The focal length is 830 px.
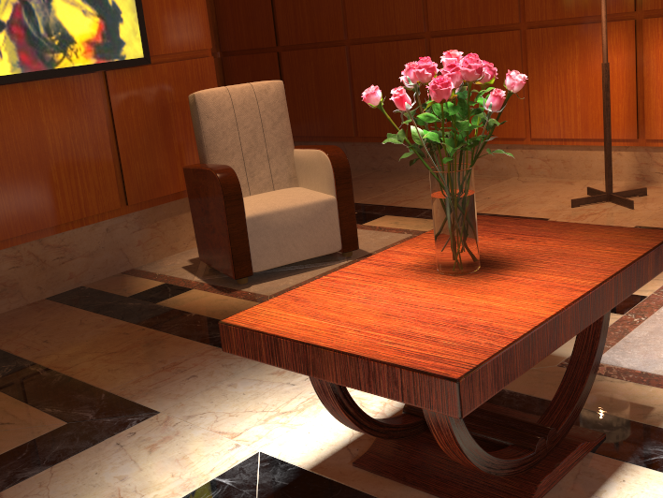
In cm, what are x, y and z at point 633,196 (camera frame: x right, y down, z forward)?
(184, -32, 509)

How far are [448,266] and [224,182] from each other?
202 cm

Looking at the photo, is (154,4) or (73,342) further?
(154,4)

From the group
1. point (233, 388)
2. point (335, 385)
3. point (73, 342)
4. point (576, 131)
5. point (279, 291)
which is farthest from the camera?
point (576, 131)

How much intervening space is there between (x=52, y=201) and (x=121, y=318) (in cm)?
84

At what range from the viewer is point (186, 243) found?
5.01m

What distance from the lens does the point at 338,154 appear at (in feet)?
14.3

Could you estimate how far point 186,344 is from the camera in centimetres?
347

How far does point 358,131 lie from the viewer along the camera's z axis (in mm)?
6919

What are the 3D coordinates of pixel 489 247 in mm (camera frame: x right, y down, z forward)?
(471, -5, 2487)

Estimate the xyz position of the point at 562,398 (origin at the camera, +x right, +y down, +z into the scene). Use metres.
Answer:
(0.66, 0.42, 2.40)

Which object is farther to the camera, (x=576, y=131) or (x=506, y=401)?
(x=576, y=131)

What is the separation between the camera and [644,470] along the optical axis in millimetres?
2230

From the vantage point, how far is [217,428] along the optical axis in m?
2.71

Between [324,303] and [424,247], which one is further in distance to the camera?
[424,247]

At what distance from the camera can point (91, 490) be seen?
2409mm

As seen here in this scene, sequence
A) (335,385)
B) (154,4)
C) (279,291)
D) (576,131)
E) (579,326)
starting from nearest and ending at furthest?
(579,326), (335,385), (279,291), (154,4), (576,131)

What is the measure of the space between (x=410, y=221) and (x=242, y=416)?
258 cm

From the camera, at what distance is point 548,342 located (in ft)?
6.20

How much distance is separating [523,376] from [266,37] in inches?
205

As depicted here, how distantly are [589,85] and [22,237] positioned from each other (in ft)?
12.0

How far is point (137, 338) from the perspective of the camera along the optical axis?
3.61 metres

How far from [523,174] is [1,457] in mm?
4356
